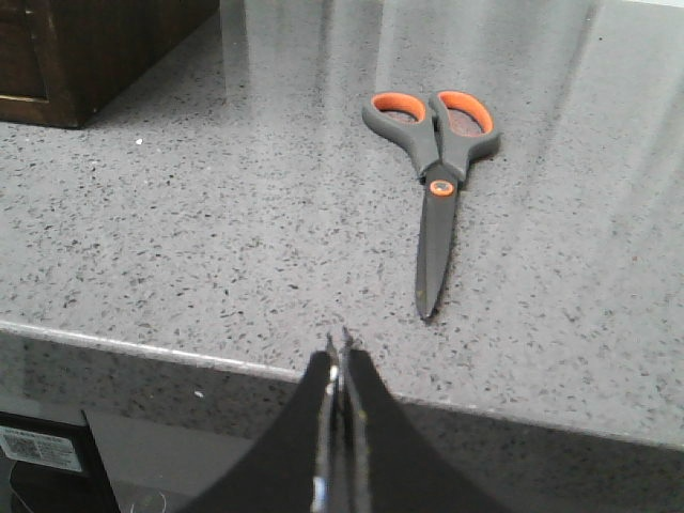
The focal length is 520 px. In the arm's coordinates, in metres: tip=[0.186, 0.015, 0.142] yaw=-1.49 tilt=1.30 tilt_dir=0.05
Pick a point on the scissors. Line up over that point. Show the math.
Scissors: pixel (435, 208)
Spot straight below the gripper: (339, 483)
Gap right in the image: about 0.045 m
Gap up in the image: about 0.124 m
Image right, in the arm's axes = (cos(yaw), sin(yaw)) = (cos(-1.49), sin(-1.49)) = (0.081, -0.997)
Image up, in the arm's axes = (-sin(yaw), cos(yaw)) = (0.997, 0.081)
Move = gap right * image right + gap up * image up = 0.045 * (0.081, -0.997) + 0.124 * (0.997, 0.081) = (0.127, -0.035) m
New position = tip + move = (0.186, 0.015) + (0.127, -0.035) = (0.313, -0.020) m
Distance to move = sqrt(0.127^2 + (-0.035)^2) = 0.132 m
Lined up before moving (within 0.02 m)? 0.132 >= 0.02, so no
